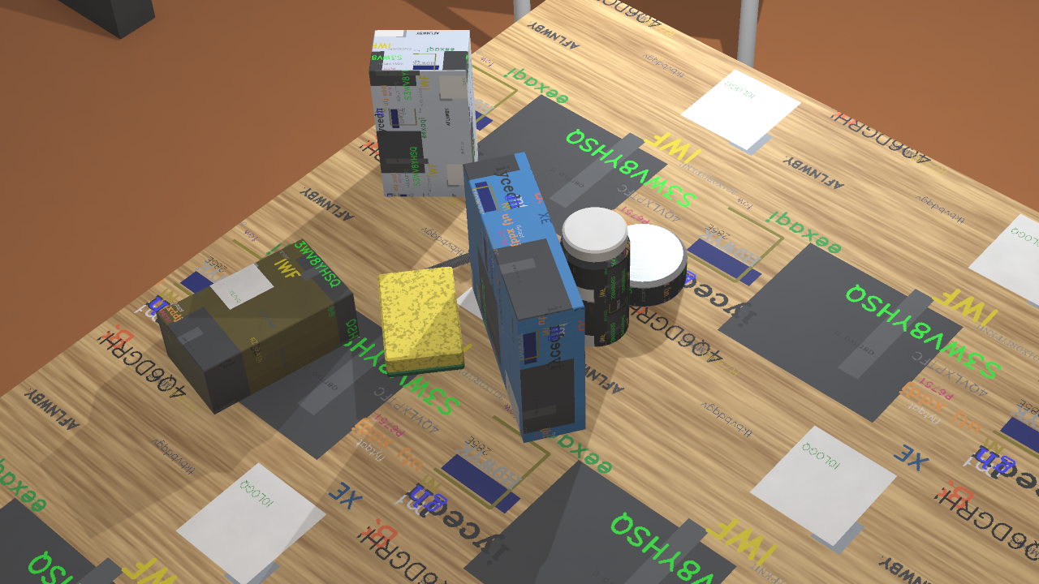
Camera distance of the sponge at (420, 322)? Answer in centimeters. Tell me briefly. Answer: 163 cm, roughly.
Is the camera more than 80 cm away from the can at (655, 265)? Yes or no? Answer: yes
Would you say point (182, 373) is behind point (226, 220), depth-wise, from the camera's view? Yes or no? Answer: no
